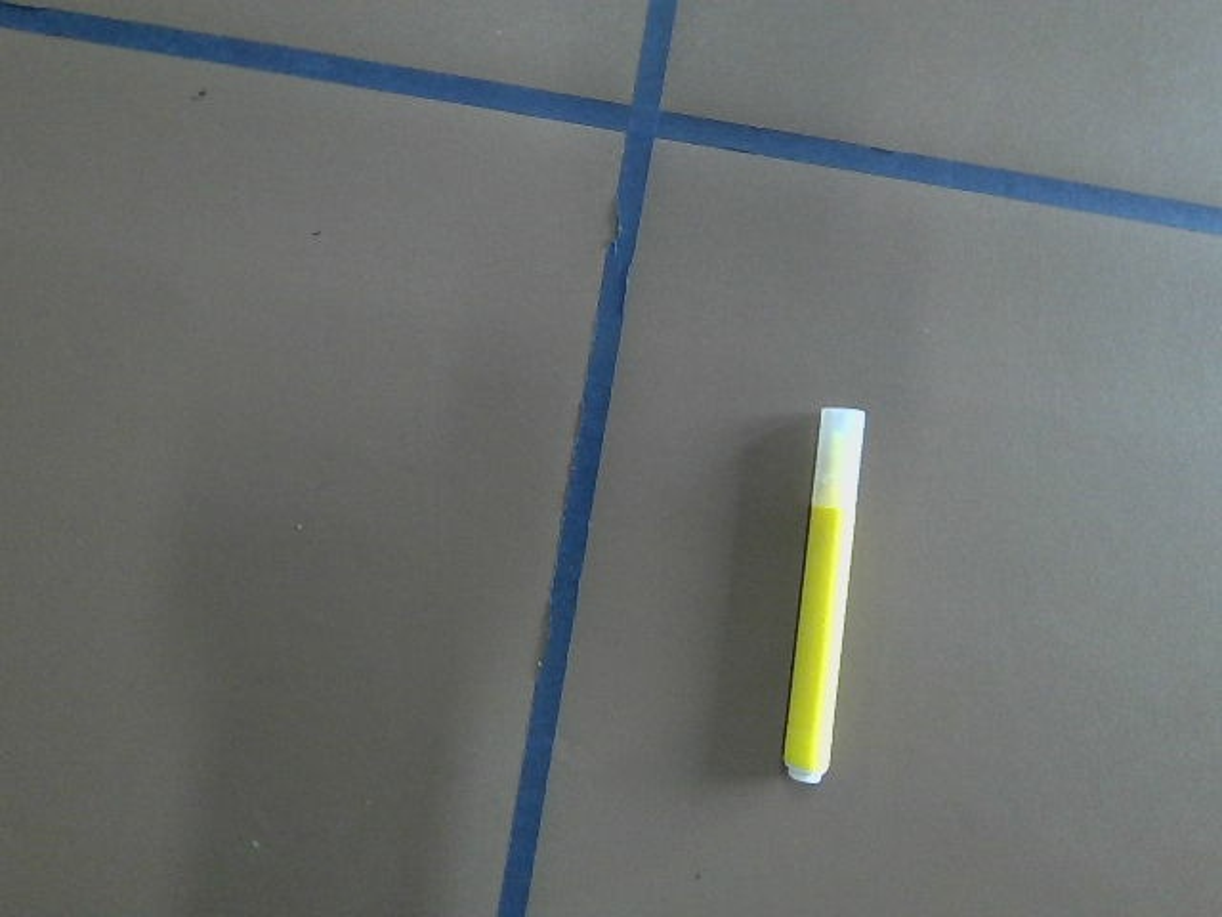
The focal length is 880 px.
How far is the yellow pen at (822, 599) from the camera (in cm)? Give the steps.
Physical size: about 13.4 cm
Opposite edges: (804, 782), (842, 409)
Apparent size = sqrt((842 - 804)^2 + (782 - 409)^2) = 375 px
Depth = focal length * physical size / apparent size = 880 * 13.4 / 375 = 31.4 cm
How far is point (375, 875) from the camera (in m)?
0.319
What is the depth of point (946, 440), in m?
0.328
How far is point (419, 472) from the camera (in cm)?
32.1
